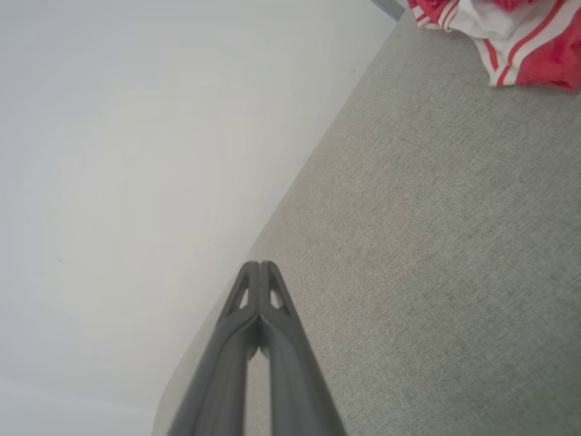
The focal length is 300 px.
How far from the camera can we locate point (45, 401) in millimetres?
798

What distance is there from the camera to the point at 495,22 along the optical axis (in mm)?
182

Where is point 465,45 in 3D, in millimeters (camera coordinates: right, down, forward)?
(132, -131, 237)

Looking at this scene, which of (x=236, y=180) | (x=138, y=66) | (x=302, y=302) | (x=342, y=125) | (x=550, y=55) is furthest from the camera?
(x=236, y=180)

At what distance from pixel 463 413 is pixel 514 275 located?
68mm

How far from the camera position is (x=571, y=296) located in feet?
0.42

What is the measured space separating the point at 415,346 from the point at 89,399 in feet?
3.59

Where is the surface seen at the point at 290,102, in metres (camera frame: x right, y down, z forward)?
(-0.001, -0.216, 0.559)

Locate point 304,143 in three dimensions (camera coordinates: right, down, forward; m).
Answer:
(0.026, -0.148, 0.605)

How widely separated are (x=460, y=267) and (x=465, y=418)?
0.233 ft

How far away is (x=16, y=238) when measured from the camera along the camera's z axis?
54.5cm

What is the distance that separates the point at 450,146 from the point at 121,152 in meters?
0.53

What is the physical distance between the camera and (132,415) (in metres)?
0.94

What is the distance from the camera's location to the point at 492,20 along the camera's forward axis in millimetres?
184

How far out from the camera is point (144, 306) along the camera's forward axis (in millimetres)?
697

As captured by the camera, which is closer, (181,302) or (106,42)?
(106,42)

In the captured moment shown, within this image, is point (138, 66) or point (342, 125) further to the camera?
point (138, 66)

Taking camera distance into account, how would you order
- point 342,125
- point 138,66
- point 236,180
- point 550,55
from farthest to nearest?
point 236,180, point 138,66, point 342,125, point 550,55

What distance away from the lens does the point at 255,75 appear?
1.722ft

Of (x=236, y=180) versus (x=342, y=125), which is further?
(x=236, y=180)

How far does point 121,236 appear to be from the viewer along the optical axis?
1.961 ft

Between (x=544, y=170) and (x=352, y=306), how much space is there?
5.28 inches

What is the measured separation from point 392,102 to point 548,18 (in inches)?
5.07
